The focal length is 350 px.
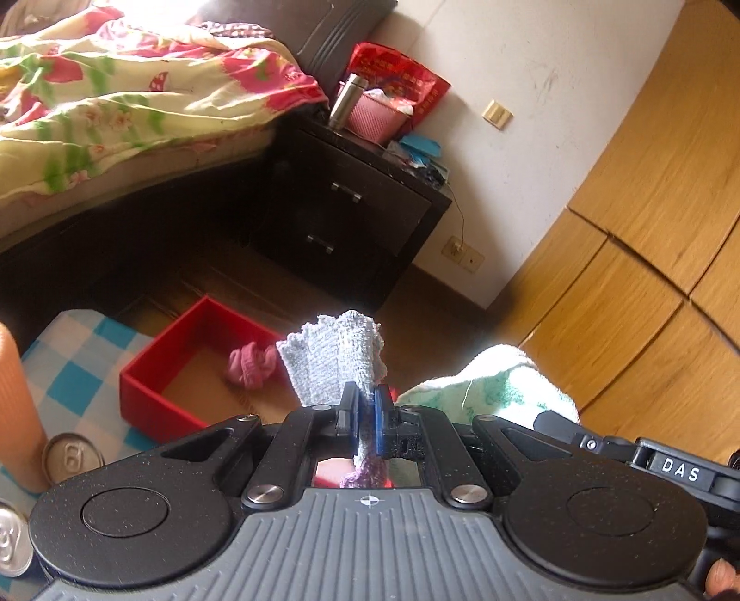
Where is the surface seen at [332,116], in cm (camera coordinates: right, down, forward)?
(-11.1, -58.3, 90.2)

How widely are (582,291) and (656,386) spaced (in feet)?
1.39

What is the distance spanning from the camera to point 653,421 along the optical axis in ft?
1.43

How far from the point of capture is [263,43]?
2.705 feet

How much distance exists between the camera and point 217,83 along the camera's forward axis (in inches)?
26.20

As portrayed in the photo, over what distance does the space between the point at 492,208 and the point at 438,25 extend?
0.75 m

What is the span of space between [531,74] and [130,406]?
1.44m

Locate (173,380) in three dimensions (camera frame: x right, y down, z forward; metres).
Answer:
(-0.228, 0.078, 0.350)

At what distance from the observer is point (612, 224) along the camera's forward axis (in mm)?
794

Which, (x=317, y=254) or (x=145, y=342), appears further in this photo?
(x=317, y=254)

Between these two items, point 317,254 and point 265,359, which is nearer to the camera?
point 265,359

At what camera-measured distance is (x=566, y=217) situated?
1.10m

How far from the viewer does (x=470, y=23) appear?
2.926ft

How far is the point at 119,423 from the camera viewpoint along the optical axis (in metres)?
0.27

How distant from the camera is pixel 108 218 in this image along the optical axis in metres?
0.44

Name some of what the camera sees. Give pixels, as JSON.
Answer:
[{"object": "red box", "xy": [157, 393]}, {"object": "grey knit cloth", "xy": [336, 363]}]

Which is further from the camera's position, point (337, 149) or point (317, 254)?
point (317, 254)

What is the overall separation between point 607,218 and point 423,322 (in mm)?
759
